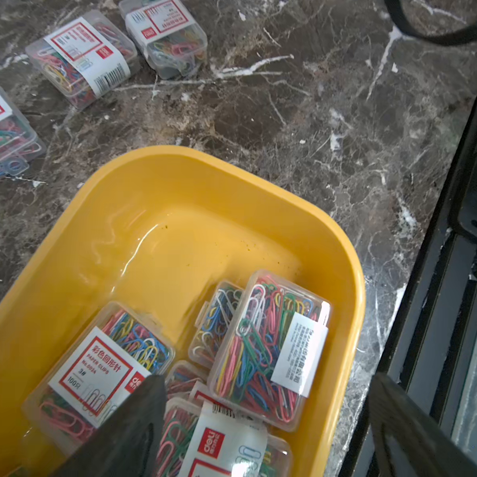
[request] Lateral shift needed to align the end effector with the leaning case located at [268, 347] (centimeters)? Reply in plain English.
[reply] Something like 0.1 centimetres to the right.
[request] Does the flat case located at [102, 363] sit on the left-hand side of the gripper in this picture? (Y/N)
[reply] Y.
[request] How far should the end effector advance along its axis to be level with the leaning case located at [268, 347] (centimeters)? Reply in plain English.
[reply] Roughly 4.2 centimetres.
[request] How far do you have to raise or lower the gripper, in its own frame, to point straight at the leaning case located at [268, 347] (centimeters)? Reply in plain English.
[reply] The gripper should go 2.7 centimetres down.
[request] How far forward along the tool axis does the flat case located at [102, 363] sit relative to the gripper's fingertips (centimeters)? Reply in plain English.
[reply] 4.5 centimetres or so.
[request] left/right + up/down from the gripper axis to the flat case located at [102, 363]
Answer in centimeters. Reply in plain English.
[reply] Go 9.5 centimetres to the left and 4.2 centimetres down.
